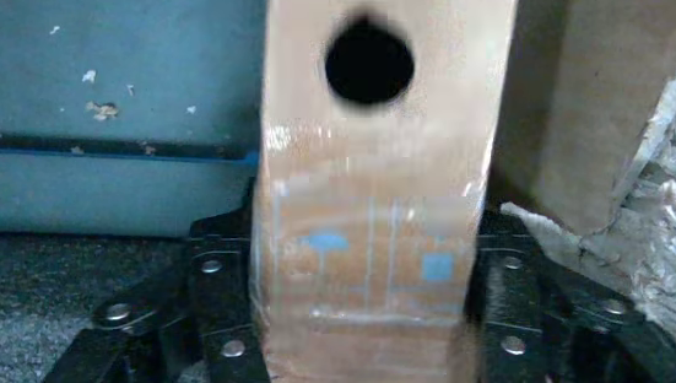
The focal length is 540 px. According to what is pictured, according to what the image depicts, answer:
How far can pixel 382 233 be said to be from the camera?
4.51 inches

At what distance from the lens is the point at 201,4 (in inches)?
8.96

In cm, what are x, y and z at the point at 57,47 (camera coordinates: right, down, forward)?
(-12.1, -6.2, 22.5)

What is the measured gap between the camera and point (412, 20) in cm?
10.1

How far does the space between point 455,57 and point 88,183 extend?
0.189 m

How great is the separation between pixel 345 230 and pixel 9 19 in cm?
19.3

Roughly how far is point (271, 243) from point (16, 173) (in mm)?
171

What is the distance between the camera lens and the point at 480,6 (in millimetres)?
101

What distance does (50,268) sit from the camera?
20.9 cm

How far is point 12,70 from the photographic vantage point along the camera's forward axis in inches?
8.86

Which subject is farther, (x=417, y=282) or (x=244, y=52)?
(x=244, y=52)

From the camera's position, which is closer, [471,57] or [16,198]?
[471,57]

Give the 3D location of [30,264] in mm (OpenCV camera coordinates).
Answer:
(-123, 29, 210)

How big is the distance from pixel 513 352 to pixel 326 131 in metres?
0.053

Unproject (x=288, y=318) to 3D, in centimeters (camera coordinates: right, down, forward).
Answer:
(-1.1, 2.8, 12.0)

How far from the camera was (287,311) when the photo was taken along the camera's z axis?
120 millimetres

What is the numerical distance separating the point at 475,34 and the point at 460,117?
1.6 centimetres

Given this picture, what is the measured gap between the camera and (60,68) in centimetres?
22.7

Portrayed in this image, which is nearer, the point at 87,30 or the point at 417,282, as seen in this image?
the point at 417,282

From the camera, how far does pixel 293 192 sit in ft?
0.365

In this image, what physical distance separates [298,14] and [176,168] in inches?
6.09
